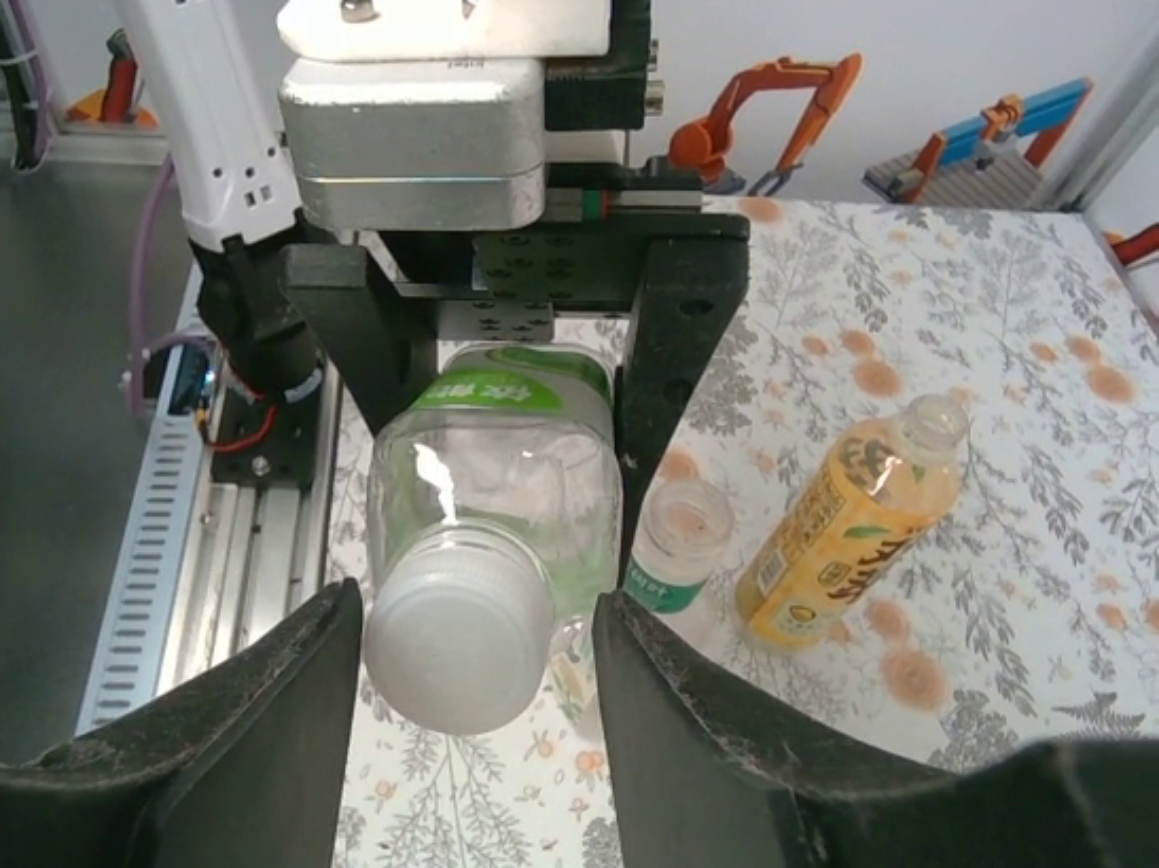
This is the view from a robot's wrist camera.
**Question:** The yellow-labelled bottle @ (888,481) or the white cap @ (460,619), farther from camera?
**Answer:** the yellow-labelled bottle

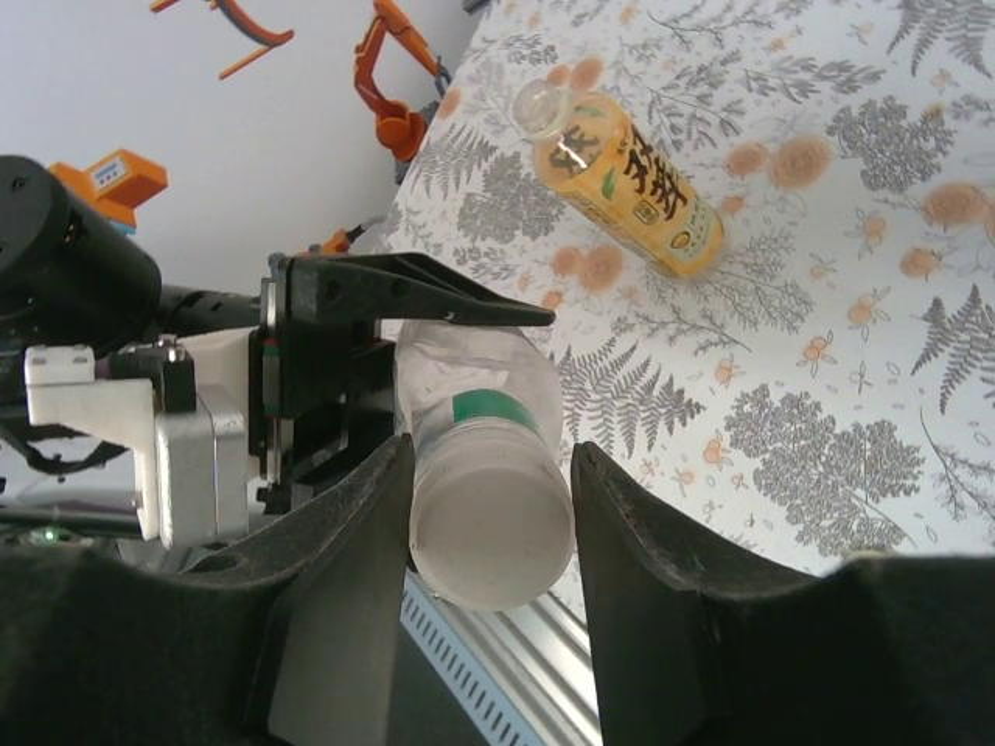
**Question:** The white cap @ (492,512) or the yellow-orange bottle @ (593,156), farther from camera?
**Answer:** the yellow-orange bottle

